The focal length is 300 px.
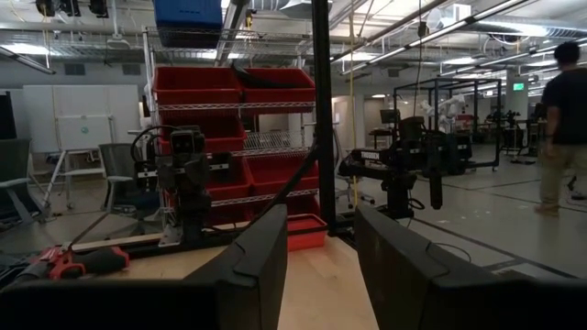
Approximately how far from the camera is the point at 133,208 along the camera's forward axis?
9.381 feet

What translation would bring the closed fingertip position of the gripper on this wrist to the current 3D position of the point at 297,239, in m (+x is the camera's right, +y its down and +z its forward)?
(-0.005, 0.150, 0.586)

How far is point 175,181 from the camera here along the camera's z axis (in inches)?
22.64

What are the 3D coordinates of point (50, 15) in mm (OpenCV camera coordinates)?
(-3115, -1944, 3745)

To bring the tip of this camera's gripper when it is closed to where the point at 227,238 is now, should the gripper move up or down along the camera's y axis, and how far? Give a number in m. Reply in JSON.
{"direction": "down", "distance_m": 0.165}

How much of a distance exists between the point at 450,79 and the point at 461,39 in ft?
2.451

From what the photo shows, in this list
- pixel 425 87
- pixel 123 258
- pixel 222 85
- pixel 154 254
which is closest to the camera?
pixel 123 258

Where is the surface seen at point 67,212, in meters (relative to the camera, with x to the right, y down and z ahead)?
(-3.060, 0.599, 3.941)

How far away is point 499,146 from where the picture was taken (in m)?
5.308

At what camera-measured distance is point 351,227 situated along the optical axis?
32.88 inches

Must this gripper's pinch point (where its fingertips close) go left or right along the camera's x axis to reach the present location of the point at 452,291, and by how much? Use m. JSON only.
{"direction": "right", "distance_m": 0.018}

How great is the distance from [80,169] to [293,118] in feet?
12.085

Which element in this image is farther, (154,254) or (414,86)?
(414,86)

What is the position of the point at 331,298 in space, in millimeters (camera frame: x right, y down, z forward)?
(60, 216, 488)

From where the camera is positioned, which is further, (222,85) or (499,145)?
(499,145)

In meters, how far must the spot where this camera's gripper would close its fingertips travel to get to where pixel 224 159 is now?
0.530

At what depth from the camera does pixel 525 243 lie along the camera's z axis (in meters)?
2.495

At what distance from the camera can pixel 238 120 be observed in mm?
2100

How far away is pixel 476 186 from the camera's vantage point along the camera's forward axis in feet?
15.492

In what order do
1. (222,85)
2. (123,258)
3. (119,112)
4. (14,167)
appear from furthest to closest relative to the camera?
(119,112) → (14,167) → (222,85) → (123,258)

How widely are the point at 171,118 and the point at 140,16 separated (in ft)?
10.220

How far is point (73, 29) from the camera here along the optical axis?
159.06 inches

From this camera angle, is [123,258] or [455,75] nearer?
[123,258]

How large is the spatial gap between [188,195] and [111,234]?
3.020 metres

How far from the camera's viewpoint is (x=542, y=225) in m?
2.898

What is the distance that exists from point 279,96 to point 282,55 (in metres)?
3.145

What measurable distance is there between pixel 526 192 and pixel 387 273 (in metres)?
5.222
